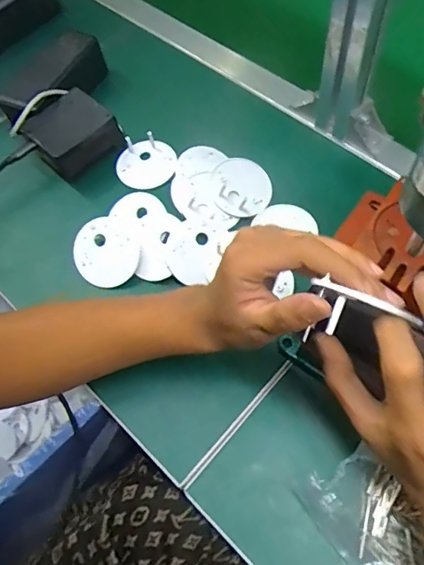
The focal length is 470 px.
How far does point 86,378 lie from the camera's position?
38.1 centimetres

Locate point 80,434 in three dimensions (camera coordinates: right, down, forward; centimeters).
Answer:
(-14.9, 17.3, 57.2)

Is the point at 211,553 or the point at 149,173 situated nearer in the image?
the point at 211,553

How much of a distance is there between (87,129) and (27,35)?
8.83 inches

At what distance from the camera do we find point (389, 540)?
1.082 feet

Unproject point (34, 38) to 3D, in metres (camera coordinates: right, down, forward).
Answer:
(-0.215, -0.298, 0.572)

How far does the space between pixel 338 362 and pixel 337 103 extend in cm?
27.9

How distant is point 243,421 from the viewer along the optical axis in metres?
0.378

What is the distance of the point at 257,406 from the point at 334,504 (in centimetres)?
8.8

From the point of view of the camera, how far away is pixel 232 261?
10.99 inches

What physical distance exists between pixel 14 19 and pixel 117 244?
1.082ft

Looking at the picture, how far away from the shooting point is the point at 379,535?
1.088 feet

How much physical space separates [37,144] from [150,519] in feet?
1.169

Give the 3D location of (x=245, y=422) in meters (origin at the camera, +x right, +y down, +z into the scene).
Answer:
(0.027, 0.109, 0.378)

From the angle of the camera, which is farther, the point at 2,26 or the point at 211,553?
the point at 2,26

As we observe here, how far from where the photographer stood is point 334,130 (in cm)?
47.5

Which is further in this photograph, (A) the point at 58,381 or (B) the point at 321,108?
(B) the point at 321,108

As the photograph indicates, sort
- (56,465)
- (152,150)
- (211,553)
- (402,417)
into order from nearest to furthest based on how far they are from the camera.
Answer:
(402,417) < (211,553) < (152,150) < (56,465)

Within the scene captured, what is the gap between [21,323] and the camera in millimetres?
373

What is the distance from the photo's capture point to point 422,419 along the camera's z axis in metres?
0.220

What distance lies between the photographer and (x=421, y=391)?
0.216 meters

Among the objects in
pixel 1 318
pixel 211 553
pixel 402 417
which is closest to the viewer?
pixel 402 417

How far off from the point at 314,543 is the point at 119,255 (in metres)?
0.272
